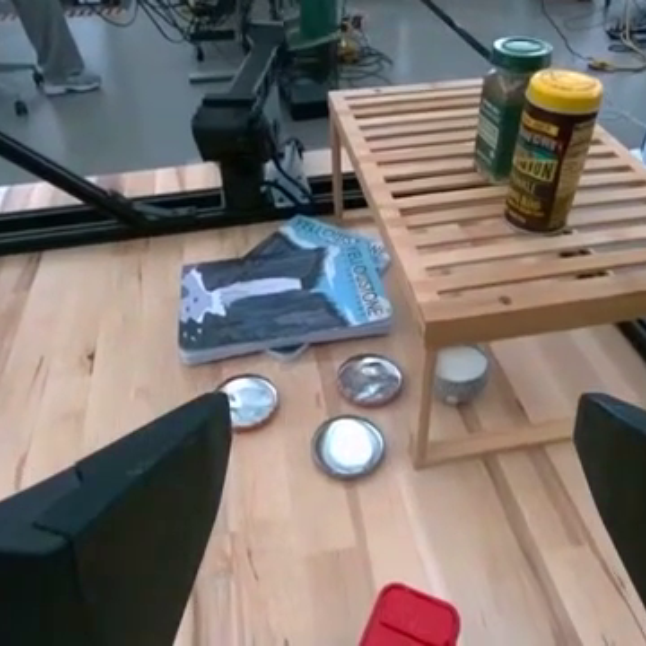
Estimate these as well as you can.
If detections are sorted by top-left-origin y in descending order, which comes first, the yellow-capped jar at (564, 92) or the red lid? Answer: The red lid
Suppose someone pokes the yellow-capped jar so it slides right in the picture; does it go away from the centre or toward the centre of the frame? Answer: Away from the centre
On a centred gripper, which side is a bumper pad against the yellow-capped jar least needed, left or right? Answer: Left
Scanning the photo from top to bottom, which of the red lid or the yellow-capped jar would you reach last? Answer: The red lid
